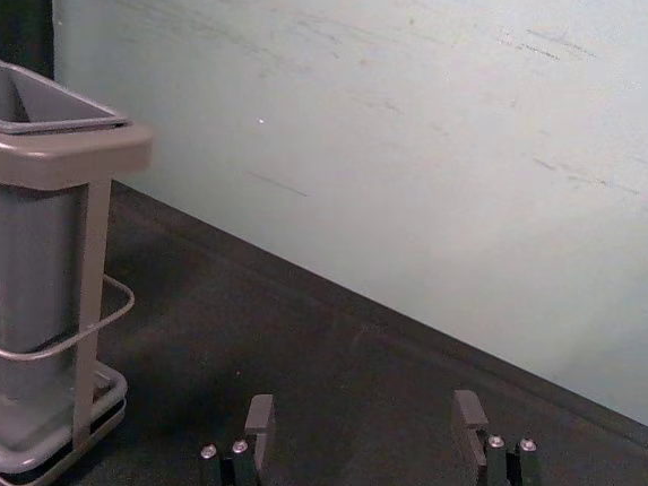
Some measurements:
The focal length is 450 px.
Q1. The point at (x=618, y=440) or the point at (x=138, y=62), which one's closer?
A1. It's the point at (x=618, y=440).

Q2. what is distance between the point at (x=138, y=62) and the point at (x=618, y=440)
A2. The distance is about 32.5 in.

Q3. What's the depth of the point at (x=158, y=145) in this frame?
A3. 31.4 in from the camera.

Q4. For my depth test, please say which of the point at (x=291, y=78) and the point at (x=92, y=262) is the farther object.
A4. The farther one is the point at (x=291, y=78).

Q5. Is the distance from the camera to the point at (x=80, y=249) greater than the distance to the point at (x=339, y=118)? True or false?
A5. False

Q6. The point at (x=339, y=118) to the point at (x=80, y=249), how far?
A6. 22.0 in

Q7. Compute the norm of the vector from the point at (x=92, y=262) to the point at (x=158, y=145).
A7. roughly 27.0 in

